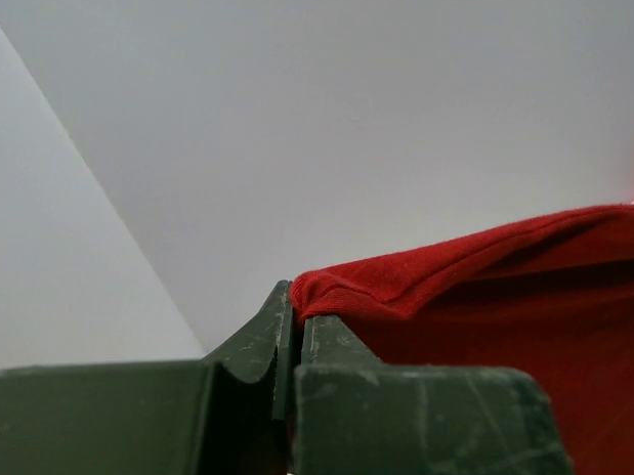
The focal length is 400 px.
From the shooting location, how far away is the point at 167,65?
0.644m

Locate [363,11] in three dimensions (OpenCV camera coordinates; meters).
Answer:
(0.075, -0.368, 0.653)

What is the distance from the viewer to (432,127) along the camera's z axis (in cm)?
75.8

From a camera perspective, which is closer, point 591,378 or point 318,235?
point 591,378

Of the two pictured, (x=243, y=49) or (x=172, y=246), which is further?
(x=172, y=246)

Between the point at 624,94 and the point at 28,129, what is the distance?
1046 mm

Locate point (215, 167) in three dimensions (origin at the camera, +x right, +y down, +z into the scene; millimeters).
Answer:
(-184, -127, 730)

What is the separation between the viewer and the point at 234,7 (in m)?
0.622

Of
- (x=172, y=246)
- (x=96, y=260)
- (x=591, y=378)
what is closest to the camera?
(x=591, y=378)

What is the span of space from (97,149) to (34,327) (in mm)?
357

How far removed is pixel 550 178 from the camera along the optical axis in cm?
84.6

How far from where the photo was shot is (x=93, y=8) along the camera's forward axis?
599 millimetres

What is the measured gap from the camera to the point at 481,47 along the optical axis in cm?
70.6

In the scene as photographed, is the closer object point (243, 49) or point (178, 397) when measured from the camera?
point (178, 397)

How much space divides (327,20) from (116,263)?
521 millimetres

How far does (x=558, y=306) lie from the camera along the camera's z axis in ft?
0.534

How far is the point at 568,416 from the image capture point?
0.532 ft

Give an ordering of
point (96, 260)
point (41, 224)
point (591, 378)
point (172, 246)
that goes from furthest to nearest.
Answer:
point (172, 246) → point (96, 260) → point (41, 224) → point (591, 378)

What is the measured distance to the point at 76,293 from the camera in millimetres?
524

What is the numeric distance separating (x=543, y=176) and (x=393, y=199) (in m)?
0.330

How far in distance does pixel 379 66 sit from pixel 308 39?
5.10 inches

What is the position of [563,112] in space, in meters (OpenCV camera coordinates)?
(0.488, -0.248, 0.783)

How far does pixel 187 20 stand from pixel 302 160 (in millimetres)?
287
